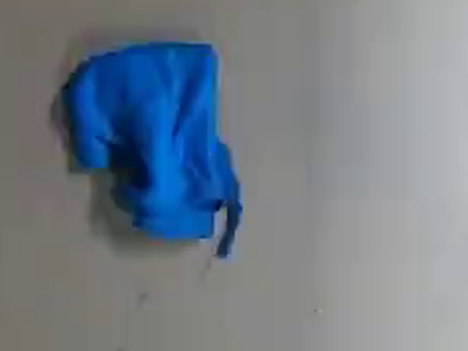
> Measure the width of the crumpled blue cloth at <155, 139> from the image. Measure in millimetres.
117 millimeters
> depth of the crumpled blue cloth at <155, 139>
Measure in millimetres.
535 millimeters
